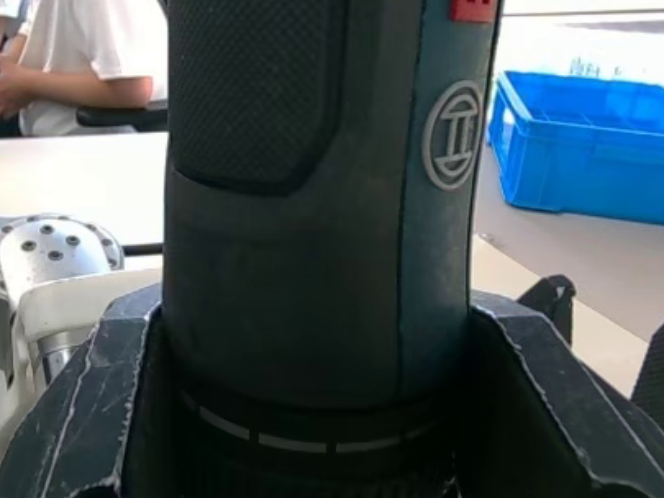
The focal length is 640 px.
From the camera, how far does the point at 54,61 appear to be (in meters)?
1.14

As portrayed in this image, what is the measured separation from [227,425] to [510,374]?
3.2 cm

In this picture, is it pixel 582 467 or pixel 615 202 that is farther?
pixel 615 202

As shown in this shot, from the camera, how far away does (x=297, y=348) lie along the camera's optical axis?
0.07m

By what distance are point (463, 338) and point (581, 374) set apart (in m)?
0.01

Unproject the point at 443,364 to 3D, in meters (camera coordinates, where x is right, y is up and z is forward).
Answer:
(0.012, -0.013, 0.074)

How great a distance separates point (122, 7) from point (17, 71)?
255 millimetres

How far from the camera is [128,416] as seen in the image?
0.06m

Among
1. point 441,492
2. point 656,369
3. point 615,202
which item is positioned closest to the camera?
point 441,492

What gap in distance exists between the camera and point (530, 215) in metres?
0.58

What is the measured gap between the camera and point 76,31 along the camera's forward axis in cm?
110.4

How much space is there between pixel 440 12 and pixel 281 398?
42mm

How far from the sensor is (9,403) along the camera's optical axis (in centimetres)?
19.3

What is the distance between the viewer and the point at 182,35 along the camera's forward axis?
63 mm

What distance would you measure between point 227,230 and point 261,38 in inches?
0.76

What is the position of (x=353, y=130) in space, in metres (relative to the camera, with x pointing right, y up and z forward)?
(0.002, 0.011, 0.060)

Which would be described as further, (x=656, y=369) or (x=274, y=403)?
(x=656, y=369)

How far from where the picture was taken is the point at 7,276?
0.25 m

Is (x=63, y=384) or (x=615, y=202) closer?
(x=63, y=384)

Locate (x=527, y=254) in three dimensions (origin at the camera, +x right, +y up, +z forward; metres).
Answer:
(0.143, -0.003, 0.495)

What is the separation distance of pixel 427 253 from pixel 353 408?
1.8 cm

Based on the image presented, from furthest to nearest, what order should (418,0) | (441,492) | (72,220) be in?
(72,220), (441,492), (418,0)

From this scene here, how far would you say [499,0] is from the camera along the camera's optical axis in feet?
0.21
